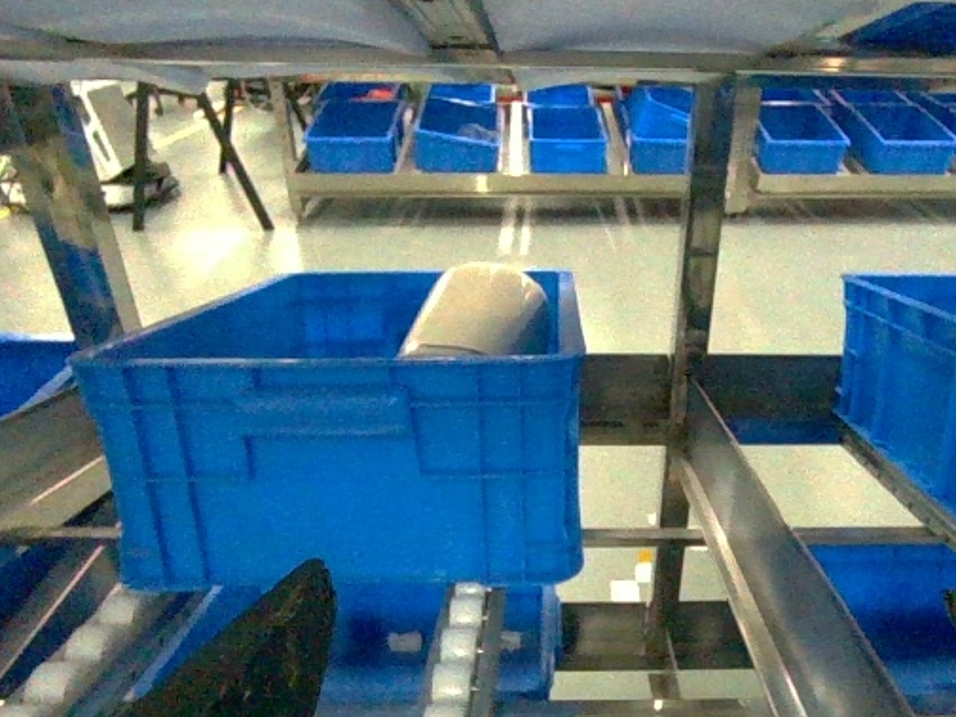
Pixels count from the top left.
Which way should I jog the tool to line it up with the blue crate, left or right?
left
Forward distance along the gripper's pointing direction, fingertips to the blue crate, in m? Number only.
0.332
